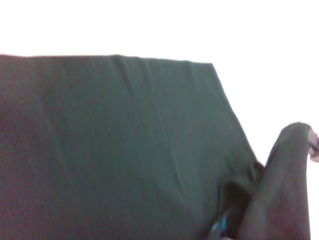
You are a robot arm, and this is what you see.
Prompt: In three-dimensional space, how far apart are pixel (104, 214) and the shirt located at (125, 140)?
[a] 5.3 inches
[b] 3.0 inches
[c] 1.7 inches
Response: [b]

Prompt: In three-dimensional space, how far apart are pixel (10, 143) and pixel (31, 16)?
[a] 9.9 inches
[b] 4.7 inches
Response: [b]

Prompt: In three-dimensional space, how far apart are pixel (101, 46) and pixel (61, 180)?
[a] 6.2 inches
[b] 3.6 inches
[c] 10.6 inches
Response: [a]

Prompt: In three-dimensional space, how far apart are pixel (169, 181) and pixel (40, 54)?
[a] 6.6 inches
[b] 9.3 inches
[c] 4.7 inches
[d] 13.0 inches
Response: [a]

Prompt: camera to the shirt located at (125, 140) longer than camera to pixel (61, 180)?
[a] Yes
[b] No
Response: [a]

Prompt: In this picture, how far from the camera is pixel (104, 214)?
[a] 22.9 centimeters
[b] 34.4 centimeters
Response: [a]

